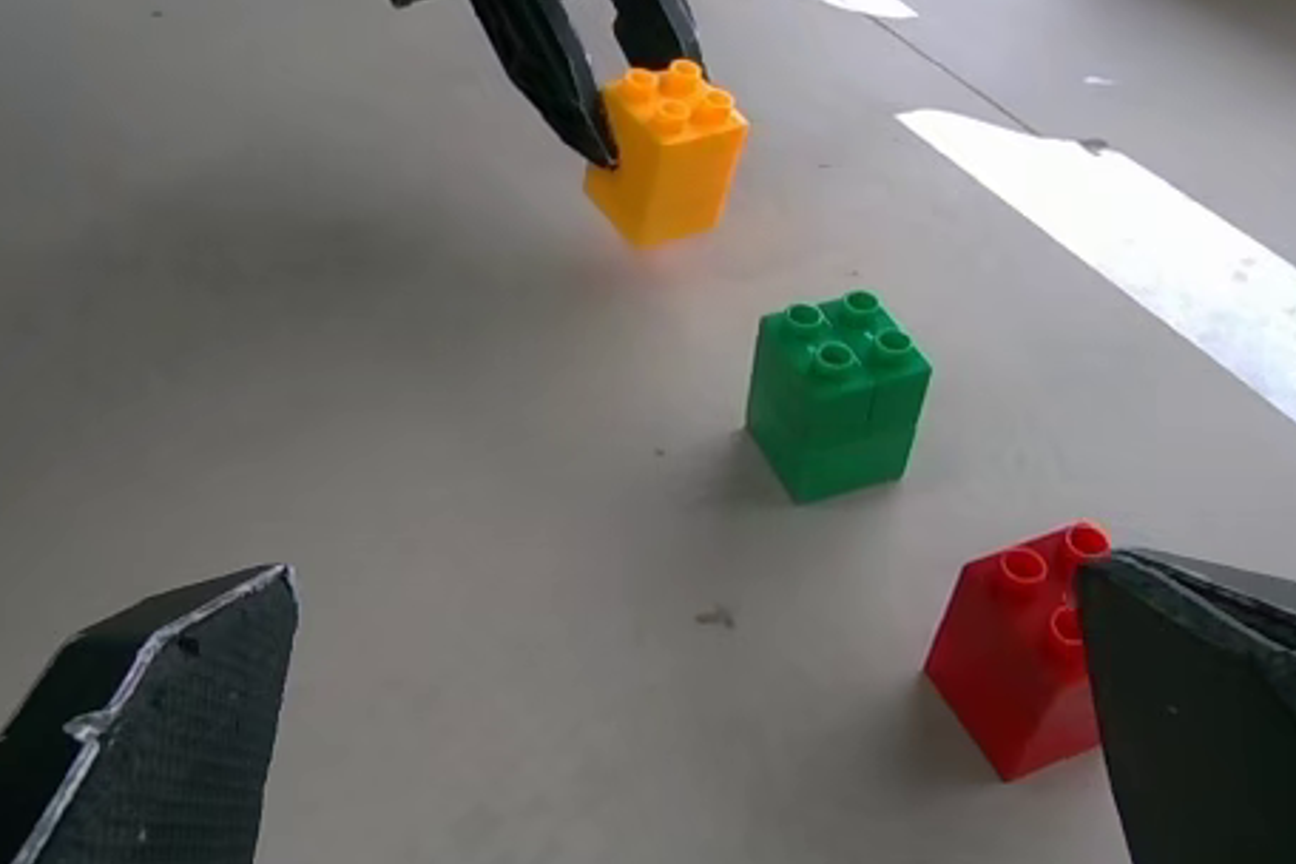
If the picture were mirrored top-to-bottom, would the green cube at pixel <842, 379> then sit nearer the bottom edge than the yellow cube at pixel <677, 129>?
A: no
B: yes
A
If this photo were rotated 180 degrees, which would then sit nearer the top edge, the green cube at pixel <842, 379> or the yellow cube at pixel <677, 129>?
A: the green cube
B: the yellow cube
A
